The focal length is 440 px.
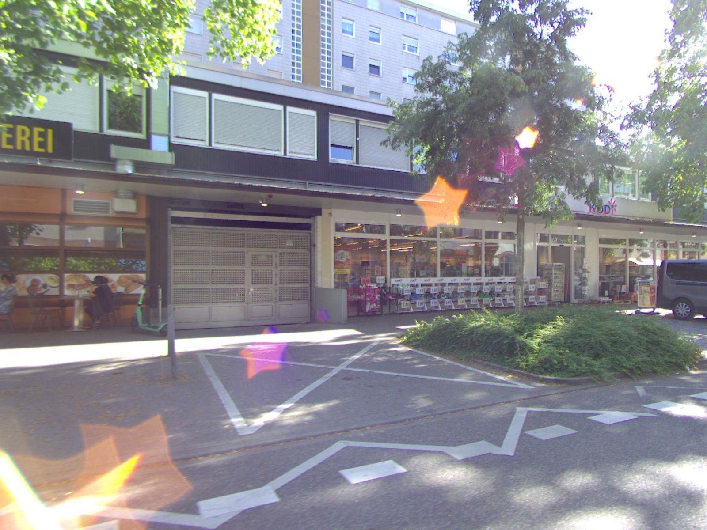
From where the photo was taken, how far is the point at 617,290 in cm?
2015

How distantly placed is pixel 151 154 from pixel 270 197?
3.24 meters

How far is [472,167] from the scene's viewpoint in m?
9.29

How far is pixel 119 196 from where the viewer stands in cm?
1133

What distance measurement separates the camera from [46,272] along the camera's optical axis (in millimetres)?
11125

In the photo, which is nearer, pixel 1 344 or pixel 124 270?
pixel 1 344

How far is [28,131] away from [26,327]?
417 centimetres

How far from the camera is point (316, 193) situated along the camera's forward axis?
12.2m

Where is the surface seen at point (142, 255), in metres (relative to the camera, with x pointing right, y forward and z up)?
(-5.65, 12.01, 0.26)

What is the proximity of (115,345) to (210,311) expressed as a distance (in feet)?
14.6

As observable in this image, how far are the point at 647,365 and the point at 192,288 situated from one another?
1144 centimetres

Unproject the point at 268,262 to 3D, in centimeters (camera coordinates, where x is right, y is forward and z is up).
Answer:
(-270, 1406, 8)

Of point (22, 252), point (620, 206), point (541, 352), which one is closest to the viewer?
point (541, 352)

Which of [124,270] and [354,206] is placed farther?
[354,206]

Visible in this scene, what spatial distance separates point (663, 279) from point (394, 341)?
11.1m

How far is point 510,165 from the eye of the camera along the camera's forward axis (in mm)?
8630

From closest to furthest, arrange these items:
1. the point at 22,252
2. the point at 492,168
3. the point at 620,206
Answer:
the point at 492,168
the point at 22,252
the point at 620,206

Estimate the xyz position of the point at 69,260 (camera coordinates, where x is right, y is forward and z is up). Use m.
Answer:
(-8.48, 13.43, 0.12)

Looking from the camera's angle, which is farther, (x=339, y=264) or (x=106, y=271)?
(x=339, y=264)

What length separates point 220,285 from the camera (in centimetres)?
1345

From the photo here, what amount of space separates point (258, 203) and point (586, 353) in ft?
33.2

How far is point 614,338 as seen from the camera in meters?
7.01

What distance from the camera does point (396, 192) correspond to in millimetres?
15687
